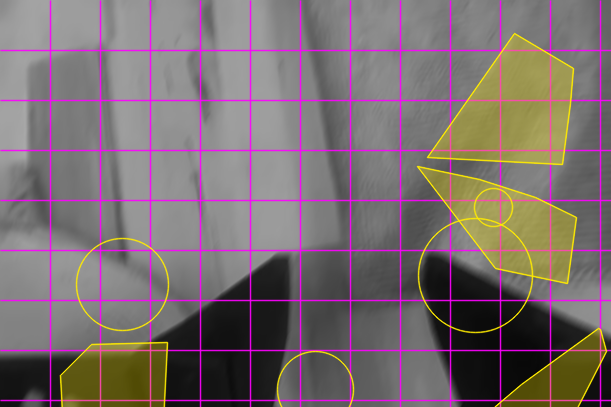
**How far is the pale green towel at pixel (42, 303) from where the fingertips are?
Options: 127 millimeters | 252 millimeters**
127 millimeters

